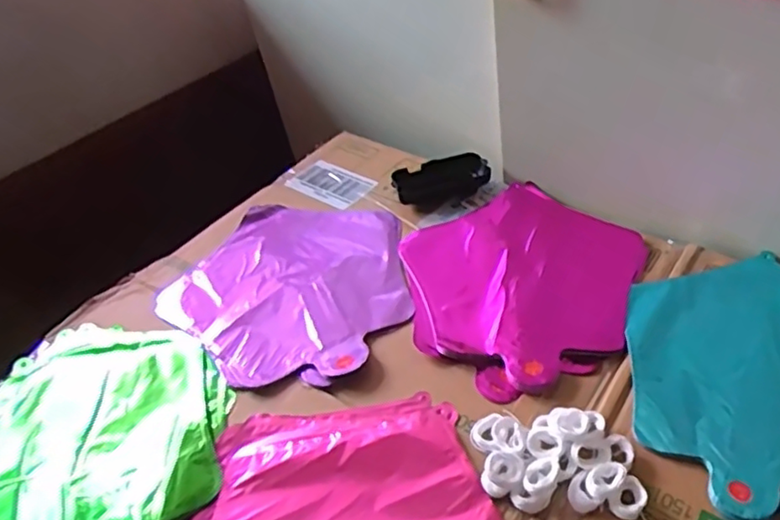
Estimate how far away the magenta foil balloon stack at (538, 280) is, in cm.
60.8
